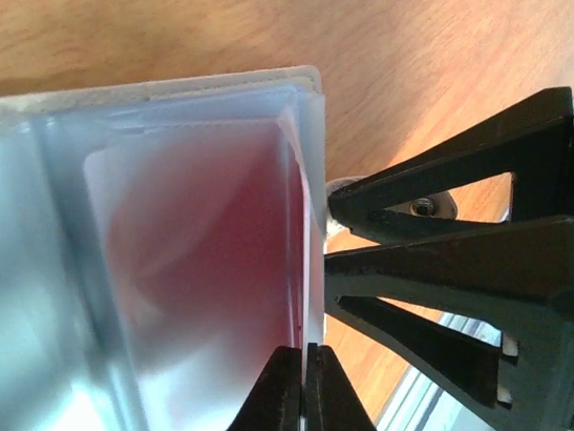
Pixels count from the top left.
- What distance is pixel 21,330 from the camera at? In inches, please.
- Roughly 3.1 in.
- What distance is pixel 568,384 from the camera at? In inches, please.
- Roughly 3.1 in.
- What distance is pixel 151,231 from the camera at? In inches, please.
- Roughly 3.7 in.
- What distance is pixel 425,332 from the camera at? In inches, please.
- Roughly 4.6 in.
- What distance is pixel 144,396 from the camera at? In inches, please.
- Roughly 4.0 in.
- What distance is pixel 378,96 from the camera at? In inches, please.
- Roughly 6.3 in.
